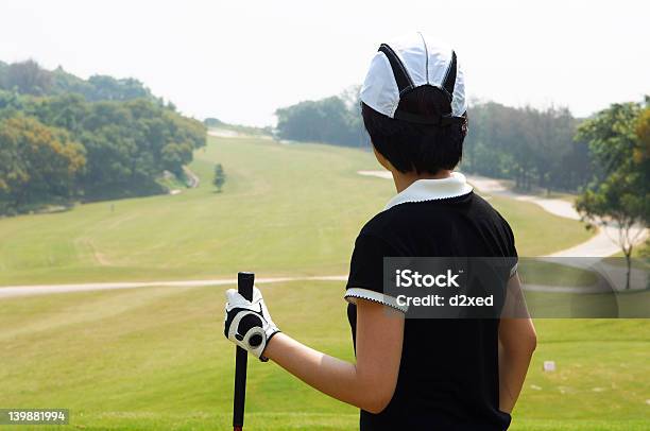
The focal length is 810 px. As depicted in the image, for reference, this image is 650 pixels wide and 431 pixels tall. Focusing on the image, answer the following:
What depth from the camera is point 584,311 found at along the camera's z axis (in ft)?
105

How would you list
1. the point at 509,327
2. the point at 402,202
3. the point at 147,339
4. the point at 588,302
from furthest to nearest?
the point at 588,302, the point at 147,339, the point at 509,327, the point at 402,202

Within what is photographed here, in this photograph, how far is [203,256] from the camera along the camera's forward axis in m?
62.7

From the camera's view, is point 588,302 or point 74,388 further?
point 588,302

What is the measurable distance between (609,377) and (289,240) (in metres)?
51.9

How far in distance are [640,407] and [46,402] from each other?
13463mm

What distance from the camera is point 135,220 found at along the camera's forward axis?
3118 inches

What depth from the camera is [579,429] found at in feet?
30.9

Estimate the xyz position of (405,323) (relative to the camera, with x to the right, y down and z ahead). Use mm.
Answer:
(221, 297, 2240)

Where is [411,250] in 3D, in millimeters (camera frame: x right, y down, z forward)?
(233, 93, 2189)

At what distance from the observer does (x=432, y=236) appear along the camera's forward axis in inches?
88.1

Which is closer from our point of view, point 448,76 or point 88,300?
point 448,76

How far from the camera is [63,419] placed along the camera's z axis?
9727mm

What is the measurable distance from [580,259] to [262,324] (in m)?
50.5

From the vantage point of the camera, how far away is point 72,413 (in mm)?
12258

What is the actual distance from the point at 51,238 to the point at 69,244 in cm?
321

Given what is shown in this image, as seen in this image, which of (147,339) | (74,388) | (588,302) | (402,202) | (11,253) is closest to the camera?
(402,202)

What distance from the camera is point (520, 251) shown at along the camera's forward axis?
58062 mm

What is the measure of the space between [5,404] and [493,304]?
2009 cm

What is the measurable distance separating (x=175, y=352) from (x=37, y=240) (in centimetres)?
4733

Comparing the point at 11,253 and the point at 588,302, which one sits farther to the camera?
the point at 11,253

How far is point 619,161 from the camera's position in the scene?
134 feet

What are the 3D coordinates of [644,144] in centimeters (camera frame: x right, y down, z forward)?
(1495, -331, 3806)
